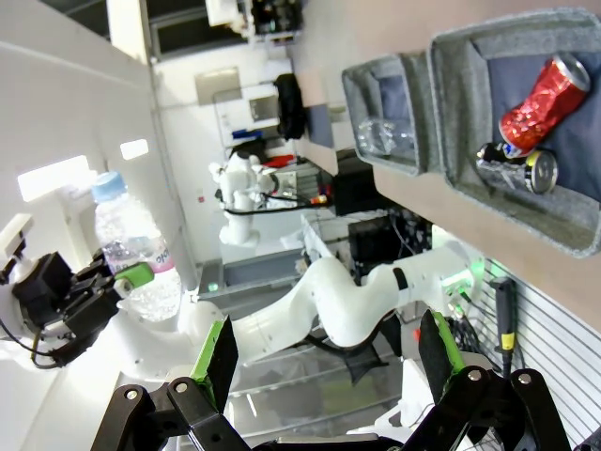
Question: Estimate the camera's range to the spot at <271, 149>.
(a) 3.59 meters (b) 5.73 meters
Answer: b

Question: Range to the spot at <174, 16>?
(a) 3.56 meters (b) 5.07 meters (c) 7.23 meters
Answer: b

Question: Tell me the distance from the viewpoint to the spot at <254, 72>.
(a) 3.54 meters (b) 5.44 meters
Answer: b

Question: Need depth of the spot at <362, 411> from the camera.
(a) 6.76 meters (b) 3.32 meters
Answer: b

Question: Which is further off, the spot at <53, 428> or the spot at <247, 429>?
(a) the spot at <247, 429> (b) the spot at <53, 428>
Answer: a

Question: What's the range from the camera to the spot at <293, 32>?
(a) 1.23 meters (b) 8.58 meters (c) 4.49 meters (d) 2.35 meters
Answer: c

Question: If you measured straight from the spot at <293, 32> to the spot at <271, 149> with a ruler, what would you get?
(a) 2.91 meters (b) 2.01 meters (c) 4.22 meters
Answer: b

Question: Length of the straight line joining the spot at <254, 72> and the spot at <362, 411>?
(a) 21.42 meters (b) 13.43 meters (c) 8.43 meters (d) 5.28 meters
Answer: d

